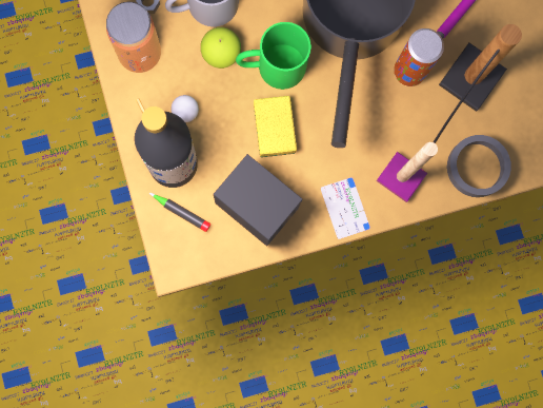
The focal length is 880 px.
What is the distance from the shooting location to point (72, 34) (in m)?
2.150

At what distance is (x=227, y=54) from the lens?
135.8cm

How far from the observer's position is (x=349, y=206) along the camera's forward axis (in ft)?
4.536

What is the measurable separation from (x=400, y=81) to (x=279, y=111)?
0.203m

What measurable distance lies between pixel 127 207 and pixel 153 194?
74.5cm

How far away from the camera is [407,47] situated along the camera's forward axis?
1293mm

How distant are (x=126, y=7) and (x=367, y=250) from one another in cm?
101.3

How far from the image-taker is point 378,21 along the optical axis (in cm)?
142.3

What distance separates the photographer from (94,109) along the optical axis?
2.125 meters

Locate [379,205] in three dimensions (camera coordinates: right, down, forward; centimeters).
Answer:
(17.0, 0.2, 138.5)

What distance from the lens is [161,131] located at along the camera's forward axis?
110.1cm

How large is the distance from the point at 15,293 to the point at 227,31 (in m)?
0.992

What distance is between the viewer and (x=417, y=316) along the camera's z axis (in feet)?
6.820

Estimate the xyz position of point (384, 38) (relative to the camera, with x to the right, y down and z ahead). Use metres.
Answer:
(0.171, -0.250, 1.331)

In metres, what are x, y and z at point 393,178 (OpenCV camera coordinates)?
(0.190, -0.040, 1.376)

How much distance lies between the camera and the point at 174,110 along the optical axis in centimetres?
136.1
